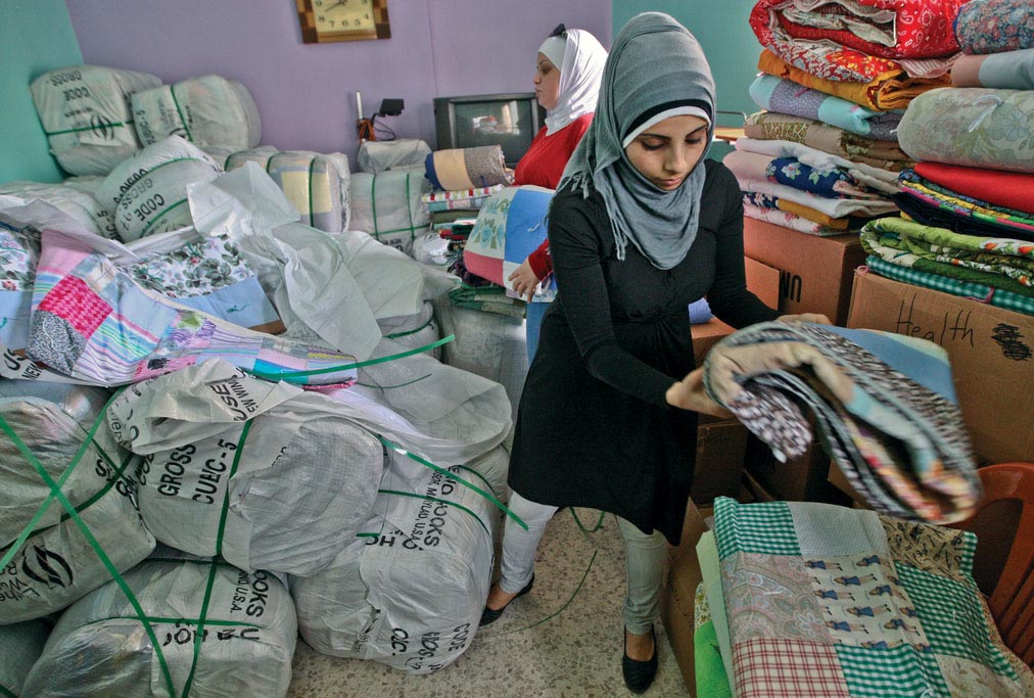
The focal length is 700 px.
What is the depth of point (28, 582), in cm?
158.0
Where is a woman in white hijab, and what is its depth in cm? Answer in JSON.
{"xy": [556, 139], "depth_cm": 224.9}
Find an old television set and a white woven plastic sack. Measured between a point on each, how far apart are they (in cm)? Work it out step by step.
Old television set: pixel (489, 122), depth: about 364.2 cm
White woven plastic sack: pixel (259, 470), depth: about 166.8 cm
Gap in the image plane: about 155.2 cm
Depth gap = 364.2 - 166.8 = 197.4 cm
Straight-line distance = sqrt(gap in the image plane^2 + depth gap^2) = sqrt(155.2^2 + 197.4^2) = 251.1 cm
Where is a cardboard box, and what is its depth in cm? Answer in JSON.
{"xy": [806, 267], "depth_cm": 189.3}
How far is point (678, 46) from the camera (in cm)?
125.6
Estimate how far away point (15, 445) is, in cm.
151.9
